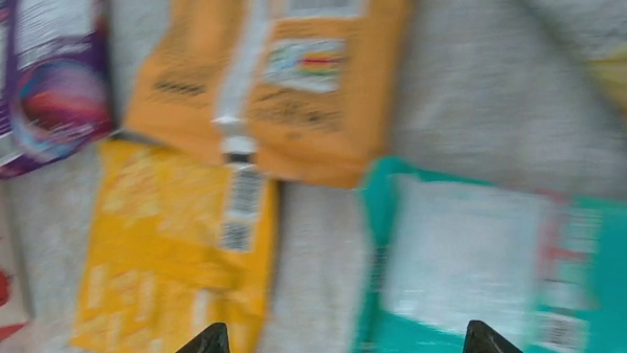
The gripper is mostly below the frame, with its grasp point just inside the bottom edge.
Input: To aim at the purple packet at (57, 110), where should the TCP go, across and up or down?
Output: 189 millimetres left; 6 millimetres up
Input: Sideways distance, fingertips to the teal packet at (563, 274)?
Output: 73 millimetres right
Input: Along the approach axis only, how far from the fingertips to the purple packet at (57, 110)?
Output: 190 millimetres
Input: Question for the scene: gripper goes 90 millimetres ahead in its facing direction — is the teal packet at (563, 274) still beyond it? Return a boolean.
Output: false
